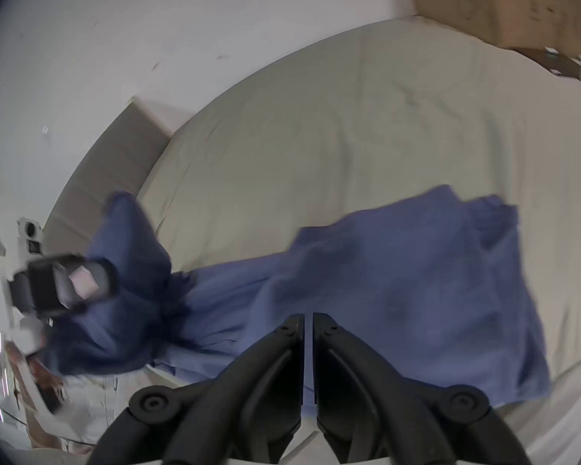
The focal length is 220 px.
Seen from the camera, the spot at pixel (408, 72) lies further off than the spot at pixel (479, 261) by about 17 cm.
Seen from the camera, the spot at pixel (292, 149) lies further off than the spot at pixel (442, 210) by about 17 cm.
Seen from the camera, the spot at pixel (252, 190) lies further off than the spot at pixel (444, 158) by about 15 cm.
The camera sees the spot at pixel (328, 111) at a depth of 34 cm.
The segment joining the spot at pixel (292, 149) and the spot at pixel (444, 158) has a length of 23 cm.
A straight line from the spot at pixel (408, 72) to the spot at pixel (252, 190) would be 37 cm long.
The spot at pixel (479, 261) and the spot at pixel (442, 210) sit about 6 cm from each other.
